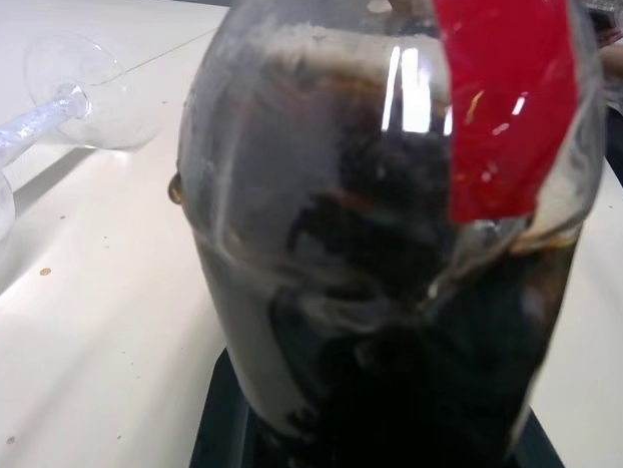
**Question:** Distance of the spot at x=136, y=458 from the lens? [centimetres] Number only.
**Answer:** 12.2

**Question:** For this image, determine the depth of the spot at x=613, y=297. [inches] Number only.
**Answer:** 7.4

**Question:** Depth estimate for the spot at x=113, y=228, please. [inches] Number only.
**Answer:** 8.0

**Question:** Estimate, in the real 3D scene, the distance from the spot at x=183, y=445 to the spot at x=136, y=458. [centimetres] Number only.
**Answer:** 1.4

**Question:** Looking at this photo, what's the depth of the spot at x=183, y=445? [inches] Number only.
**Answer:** 5.0

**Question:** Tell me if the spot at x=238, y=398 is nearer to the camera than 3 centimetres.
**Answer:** No.

